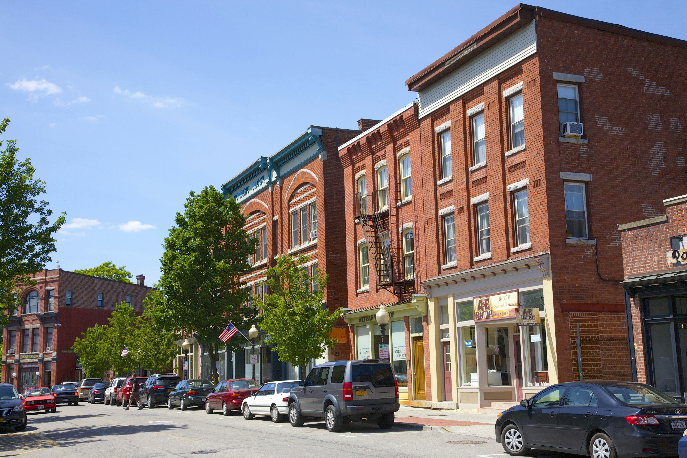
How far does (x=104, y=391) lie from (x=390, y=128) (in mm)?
29855

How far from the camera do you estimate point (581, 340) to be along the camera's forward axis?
19781 millimetres

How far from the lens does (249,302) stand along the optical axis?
140ft

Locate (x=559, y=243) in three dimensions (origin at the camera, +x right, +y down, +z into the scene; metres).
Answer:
(6.53, 0.45, 20.03)

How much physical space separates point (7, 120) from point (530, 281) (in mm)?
22415

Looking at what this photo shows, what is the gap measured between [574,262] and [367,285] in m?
12.1

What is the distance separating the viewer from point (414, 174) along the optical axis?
1077 inches

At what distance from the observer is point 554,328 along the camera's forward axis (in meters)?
19.5

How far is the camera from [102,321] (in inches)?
3009

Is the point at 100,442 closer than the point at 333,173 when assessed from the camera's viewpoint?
Yes

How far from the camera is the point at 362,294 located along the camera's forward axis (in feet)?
101

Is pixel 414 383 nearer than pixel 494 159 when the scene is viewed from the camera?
No

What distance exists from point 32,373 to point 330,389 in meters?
63.9

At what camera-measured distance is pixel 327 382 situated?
18.8 m

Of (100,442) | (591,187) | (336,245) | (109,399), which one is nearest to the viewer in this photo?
(100,442)

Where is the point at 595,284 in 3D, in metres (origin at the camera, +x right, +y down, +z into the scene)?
(7.73, 1.69, 20.30)

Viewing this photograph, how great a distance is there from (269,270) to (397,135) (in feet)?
26.8

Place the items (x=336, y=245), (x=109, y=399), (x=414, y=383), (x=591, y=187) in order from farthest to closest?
(x=109, y=399)
(x=336, y=245)
(x=414, y=383)
(x=591, y=187)

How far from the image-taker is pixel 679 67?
75.6ft

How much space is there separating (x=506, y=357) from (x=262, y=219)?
2267 cm

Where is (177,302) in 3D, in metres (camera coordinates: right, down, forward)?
(-8.96, 3.94, 35.69)

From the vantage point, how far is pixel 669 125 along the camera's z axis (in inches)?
878

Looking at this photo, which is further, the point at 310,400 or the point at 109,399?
the point at 109,399
